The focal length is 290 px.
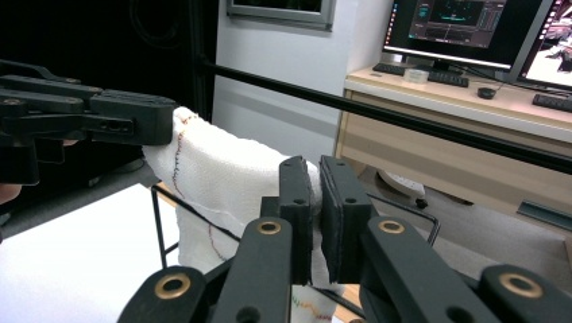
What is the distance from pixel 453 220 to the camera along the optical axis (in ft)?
5.461

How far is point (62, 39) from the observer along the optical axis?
1146 mm

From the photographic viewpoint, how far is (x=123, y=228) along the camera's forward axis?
0.548 m

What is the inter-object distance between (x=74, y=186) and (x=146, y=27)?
938 millimetres

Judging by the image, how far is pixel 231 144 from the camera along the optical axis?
15.7 centimetres

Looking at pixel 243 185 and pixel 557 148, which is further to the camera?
pixel 557 148

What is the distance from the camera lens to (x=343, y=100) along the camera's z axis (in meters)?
1.072

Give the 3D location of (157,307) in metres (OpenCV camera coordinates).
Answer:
(-0.021, 0.025, 0.049)

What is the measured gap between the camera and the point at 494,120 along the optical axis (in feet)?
3.479

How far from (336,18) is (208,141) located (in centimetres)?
130.6

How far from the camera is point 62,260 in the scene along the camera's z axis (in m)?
0.472

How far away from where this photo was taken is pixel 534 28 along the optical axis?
122.3 cm

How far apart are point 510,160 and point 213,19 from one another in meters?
1.385

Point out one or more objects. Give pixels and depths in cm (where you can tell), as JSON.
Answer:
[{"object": "rack", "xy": [159, 221]}, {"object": "cloth", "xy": [228, 175], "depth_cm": 14.2}]

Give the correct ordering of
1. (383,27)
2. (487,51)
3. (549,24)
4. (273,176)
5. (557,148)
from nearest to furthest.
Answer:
(273,176) → (557,148) → (549,24) → (487,51) → (383,27)

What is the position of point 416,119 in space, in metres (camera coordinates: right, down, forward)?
(0.423, -0.137, 0.947)

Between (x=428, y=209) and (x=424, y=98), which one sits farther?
(x=428, y=209)

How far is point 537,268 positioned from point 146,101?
1.849 meters
